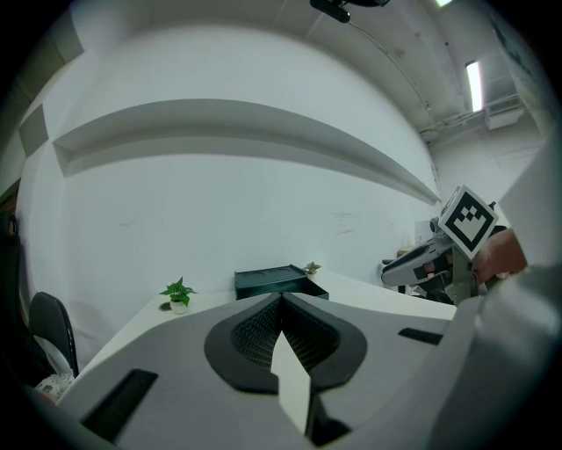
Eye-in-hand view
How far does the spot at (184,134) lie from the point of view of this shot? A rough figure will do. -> 471 millimeters
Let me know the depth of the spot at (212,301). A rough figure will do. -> 403 millimeters
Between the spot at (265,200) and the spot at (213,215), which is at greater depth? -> The spot at (265,200)
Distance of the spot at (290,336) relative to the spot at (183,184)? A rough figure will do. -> 622 millimeters
